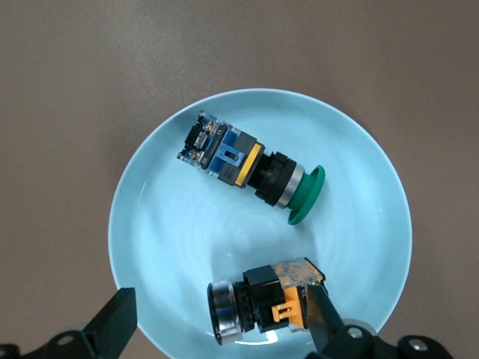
[request] Could you work out how far sideways the hand must move to line up with the orange switch at (x=262, y=301), in inches?
[reply] 0.8 to the right
[request] sideways offset the green-capped switch at (x=251, y=168) vs gripper
Measure in inches.
[reply] 0.6 to the right
[request] Before grasping the light blue plate at (x=165, y=225), what lateral and vertical alignment move is needed, in inches?
[reply] 1.6 to the left, then 1.2 up
[request] Gripper vs the green-capped switch at (x=251, y=168) in the camera picture: move up or move down to point straight at it?
[reply] up
